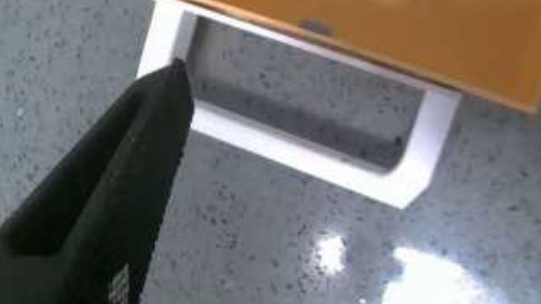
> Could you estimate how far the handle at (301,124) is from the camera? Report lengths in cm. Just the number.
28.0
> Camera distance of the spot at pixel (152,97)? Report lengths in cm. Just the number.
11.0
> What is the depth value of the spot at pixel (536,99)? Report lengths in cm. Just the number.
18.8
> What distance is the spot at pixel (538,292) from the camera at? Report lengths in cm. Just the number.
24.8
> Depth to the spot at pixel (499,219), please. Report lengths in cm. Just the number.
25.1
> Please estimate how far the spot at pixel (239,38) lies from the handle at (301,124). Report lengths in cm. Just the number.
5.6
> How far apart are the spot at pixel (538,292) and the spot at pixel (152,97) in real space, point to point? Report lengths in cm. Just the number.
21.6
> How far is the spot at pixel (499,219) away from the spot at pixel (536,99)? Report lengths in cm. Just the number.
8.3
